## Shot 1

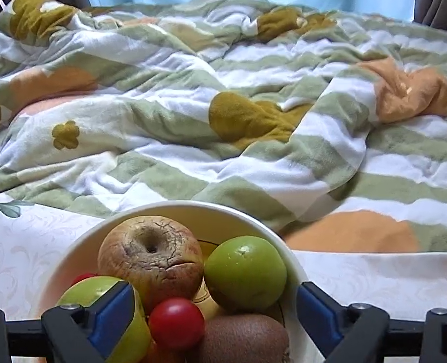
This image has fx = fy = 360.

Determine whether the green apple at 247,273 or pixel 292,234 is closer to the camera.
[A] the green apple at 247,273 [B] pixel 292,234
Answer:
[A]
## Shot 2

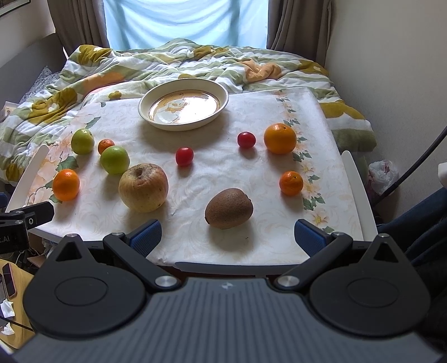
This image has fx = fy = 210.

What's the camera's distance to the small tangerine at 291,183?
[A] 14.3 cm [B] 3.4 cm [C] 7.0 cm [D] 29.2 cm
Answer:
[D]
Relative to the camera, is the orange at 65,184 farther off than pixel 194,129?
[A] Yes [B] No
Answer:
[B]
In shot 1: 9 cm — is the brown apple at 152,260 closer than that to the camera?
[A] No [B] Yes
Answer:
[A]
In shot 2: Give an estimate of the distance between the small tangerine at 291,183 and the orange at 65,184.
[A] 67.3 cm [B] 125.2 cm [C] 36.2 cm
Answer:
[C]
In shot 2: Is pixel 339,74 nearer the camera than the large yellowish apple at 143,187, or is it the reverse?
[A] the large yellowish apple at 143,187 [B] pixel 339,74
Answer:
[A]
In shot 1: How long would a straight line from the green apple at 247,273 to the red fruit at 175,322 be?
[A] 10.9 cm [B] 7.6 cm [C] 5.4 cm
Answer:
[C]
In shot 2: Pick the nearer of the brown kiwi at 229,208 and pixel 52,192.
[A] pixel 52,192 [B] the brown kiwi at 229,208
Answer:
[B]
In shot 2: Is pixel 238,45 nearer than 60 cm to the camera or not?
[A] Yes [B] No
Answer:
[B]
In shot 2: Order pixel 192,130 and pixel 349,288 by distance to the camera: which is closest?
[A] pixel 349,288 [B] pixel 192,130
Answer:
[A]
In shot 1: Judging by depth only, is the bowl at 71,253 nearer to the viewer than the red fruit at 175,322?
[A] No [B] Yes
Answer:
[A]
